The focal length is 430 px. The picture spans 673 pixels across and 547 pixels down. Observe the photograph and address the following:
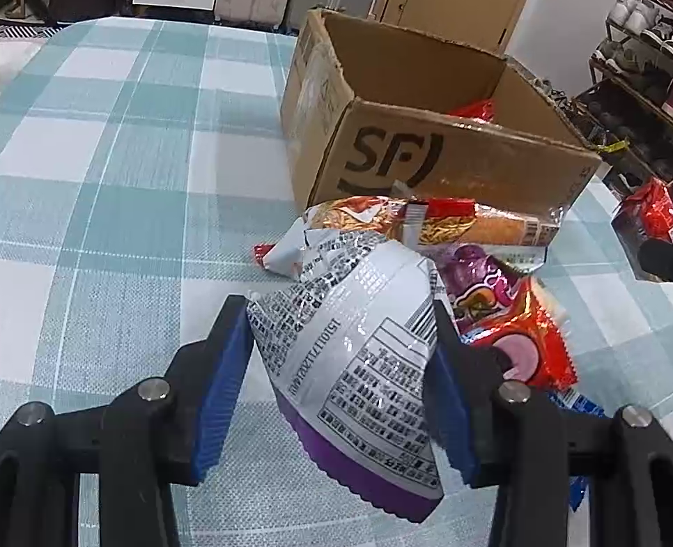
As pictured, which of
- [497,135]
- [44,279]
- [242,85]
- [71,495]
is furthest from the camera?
[242,85]

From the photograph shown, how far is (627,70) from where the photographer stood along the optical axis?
1.347 metres

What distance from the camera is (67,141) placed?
0.872 feet

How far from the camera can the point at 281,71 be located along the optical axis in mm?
428

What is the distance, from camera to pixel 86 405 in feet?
0.547

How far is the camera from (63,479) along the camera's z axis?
0.064m

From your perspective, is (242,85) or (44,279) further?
(242,85)

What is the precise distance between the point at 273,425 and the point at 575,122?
141.7 centimetres

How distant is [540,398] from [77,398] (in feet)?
0.606

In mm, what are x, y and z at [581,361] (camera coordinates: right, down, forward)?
(173, 70, 268)

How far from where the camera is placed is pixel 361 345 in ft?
0.340

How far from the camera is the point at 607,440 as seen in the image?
0.070 m

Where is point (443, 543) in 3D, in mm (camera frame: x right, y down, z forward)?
(49, 131, 170)

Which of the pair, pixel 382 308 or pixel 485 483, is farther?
pixel 382 308

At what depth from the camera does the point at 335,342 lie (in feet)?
0.344

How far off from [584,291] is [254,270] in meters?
0.269

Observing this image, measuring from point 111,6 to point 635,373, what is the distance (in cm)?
198.8

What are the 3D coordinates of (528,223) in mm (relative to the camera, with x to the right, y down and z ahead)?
(124, -29, 256)

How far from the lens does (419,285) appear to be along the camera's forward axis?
4.46 inches

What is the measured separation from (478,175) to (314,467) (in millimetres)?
191

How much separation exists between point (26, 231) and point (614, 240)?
0.524 meters

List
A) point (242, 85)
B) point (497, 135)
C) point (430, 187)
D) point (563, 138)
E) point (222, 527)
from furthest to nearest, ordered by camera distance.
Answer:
1. point (242, 85)
2. point (563, 138)
3. point (430, 187)
4. point (497, 135)
5. point (222, 527)

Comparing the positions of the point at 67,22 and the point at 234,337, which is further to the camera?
the point at 67,22
